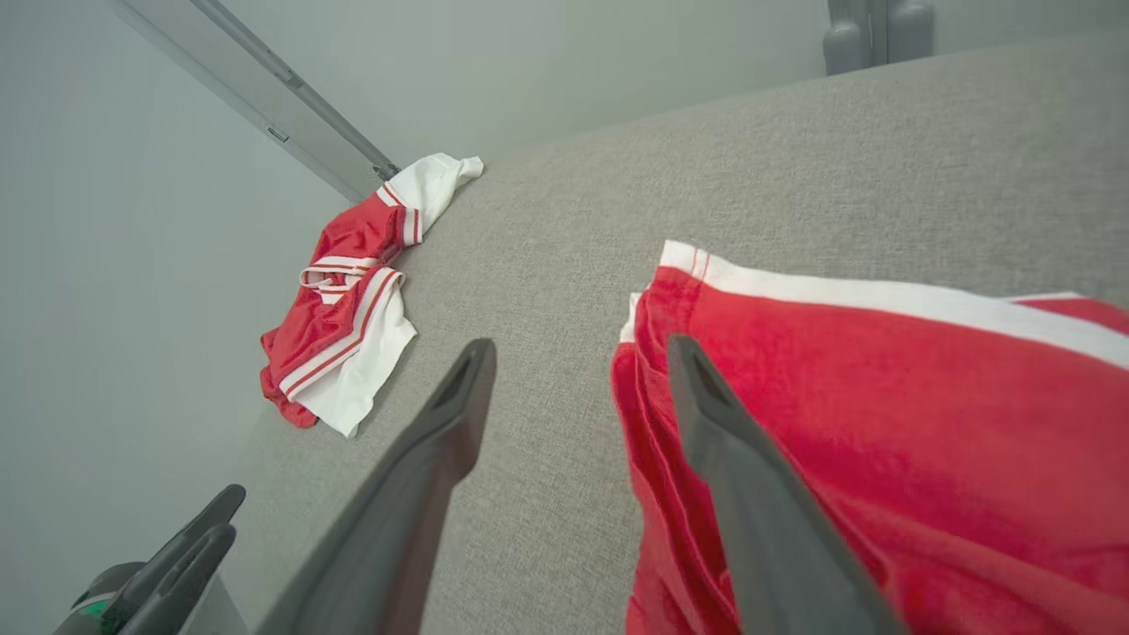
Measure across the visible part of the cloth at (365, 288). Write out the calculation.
True size ≈ 33.2 cm
Edge pixels: (290, 420), (442, 154)
Apparent size = sqrt((442 - 290)^2 + (420 - 154)^2) = 306 px
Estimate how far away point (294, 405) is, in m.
0.398
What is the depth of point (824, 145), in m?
0.238
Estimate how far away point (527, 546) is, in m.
0.207
